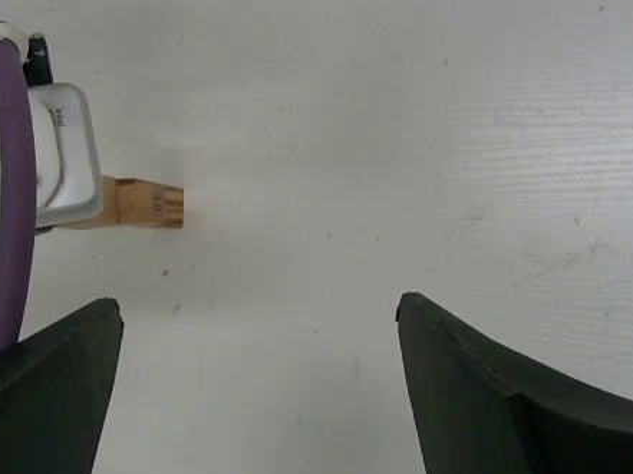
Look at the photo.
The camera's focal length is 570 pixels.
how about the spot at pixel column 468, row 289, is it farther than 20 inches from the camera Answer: Nope.
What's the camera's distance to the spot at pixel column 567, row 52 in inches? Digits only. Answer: 13.0
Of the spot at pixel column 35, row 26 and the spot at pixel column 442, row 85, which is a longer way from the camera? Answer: spot at pixel column 35, row 26
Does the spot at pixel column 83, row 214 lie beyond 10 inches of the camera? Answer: Nope.
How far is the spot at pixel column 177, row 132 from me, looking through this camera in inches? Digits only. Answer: 16.3
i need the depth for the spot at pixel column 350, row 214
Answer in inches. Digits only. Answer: 14.5
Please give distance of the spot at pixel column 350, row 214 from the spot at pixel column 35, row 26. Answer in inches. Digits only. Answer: 12.9
